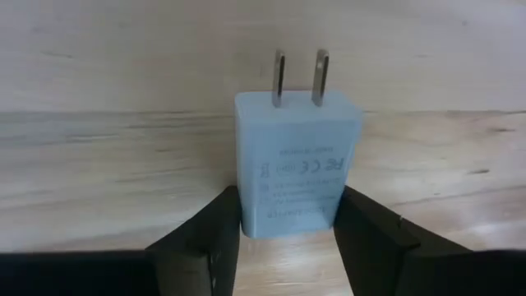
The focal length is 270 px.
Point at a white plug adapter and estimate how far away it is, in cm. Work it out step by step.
Pixel: (297, 131)
Endpoints: (237, 145), (356, 142)
Apparent size = √((356 − 237)² + (145 − 142)²) = 119 px
Actual size ≈ 3.5 cm
Distance = focal length × actual size / apparent size = 270 × 3.5 / 119 = 7.9 cm
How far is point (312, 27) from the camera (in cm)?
7.4
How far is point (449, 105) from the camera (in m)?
0.101
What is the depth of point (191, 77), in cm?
7.4
